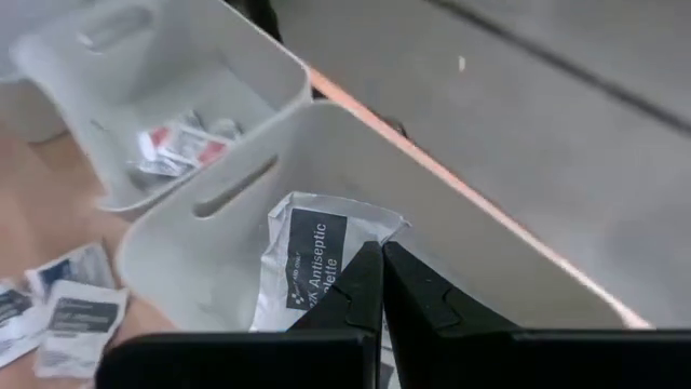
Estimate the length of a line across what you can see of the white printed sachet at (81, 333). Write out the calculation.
True size ≈ 4.1 cm
Edges: (47, 326), (109, 339)
Size in the image = √((109 − 47)² + (339 − 326)²) = 63 px
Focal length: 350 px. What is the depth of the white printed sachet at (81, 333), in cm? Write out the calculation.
Distance = focal length × true size / size in the image = 350 × 4.1 / 63 = 22.8 cm
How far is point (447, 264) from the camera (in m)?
0.217
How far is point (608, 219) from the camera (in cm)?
114.1
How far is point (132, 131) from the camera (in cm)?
30.3
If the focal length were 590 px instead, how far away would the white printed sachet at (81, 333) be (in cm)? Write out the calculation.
Distance = focal length × true size / size in the image = 590 × 4.1 / 63 = 38.4 cm
